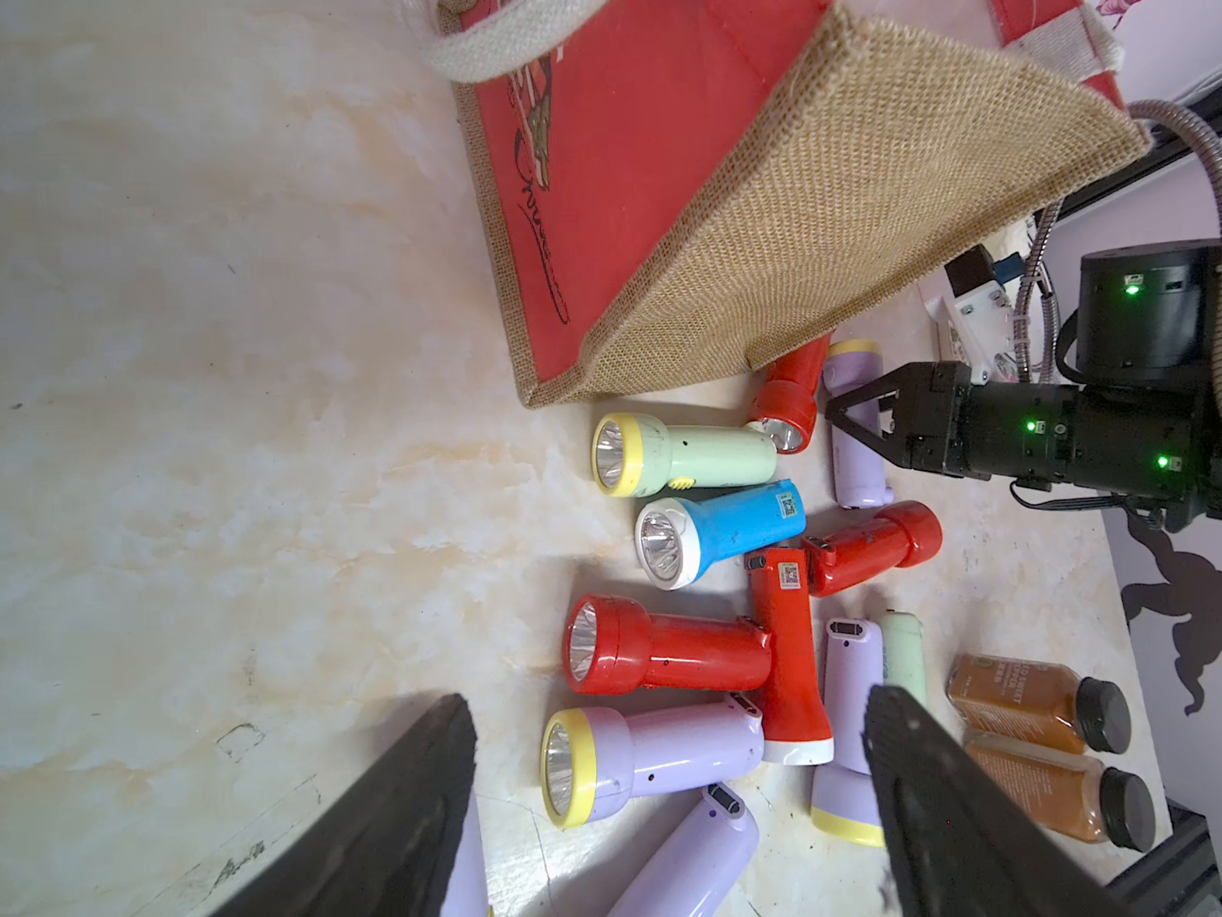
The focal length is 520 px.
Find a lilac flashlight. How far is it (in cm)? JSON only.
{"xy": [687, 880], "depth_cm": 25.9}
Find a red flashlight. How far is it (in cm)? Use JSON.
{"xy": [900, 535], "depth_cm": 39.1}
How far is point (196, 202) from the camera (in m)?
0.242
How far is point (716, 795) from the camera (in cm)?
28.9
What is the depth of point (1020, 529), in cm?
53.8
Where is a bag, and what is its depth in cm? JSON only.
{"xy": [749, 152], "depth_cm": 13.5}
